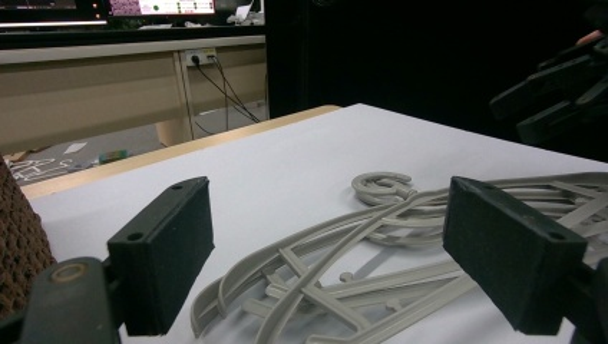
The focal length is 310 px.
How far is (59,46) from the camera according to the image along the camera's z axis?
122.4 centimetres

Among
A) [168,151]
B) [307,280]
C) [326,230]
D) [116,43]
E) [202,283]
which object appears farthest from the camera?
[116,43]

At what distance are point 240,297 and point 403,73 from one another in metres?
1.04

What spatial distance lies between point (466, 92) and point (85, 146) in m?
2.21

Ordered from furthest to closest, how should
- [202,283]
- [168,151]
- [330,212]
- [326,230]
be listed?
1. [168,151]
2. [330,212]
3. [326,230]
4. [202,283]

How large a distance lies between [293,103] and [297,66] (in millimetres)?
187

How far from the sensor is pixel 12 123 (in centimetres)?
123.3

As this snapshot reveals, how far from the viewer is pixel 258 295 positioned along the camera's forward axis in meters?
0.24

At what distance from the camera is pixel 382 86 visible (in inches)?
46.68

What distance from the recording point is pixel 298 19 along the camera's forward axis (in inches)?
53.38

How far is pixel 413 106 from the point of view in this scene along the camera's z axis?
110.2cm

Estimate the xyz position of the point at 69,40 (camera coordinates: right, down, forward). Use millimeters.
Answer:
(-939, -526, 1234)

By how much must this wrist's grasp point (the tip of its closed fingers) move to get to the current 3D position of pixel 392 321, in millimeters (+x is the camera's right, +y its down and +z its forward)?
(41, 79, 65)

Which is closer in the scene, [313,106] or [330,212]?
[330,212]

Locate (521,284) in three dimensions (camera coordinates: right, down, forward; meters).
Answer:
(0.050, 0.026, 0.071)

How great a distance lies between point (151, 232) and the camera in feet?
0.22

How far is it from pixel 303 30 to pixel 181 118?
79.1cm

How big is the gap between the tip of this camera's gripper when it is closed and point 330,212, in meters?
0.23

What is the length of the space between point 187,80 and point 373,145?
1.35 m

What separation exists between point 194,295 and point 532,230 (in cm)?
23.6

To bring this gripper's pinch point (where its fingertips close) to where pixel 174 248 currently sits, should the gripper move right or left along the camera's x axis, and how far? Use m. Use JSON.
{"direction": "left", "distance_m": 0.041}

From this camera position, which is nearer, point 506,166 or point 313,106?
point 506,166

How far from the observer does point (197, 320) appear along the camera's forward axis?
0.667 ft

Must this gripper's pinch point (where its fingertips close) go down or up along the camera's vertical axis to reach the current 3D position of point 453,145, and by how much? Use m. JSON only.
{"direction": "up", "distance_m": 0.051}

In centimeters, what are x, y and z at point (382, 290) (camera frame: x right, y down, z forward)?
(5.6, 8.5, 22.3)

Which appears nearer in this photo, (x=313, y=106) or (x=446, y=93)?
(x=446, y=93)

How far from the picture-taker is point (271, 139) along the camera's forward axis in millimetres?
531
